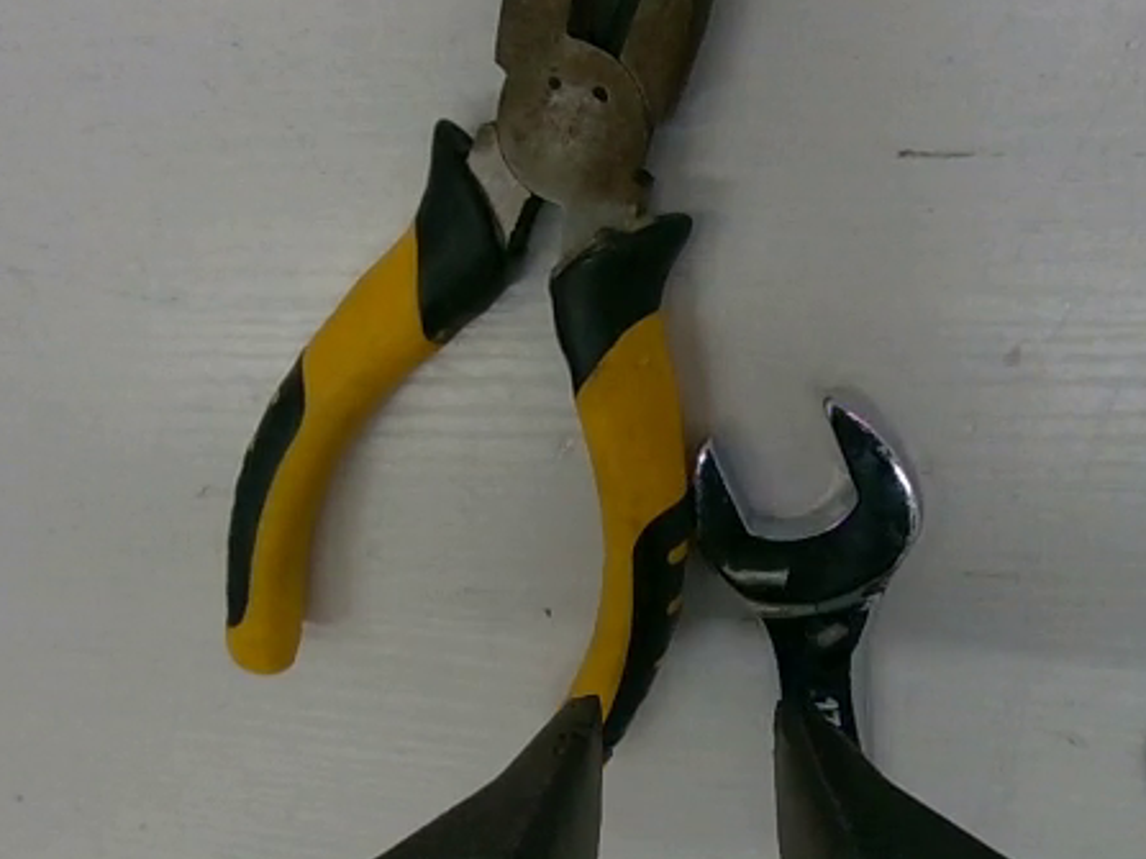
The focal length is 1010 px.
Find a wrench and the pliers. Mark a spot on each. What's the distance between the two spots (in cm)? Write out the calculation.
Wrench: pixel (813, 585), depth ≈ 15.5 cm
Pliers: pixel (596, 29), depth ≈ 11.9 cm
Offset across the image ≈ 7.3 cm
Depth offset = 15.5 - 11.9 = 3.6 cm
Distance = sqrt(offset across the image^2 + depth offset^2) = sqrt(7.3^2 + 3.6^2) = 8.1 cm
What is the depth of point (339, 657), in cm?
18.3
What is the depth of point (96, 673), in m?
0.193
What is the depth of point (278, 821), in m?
0.207
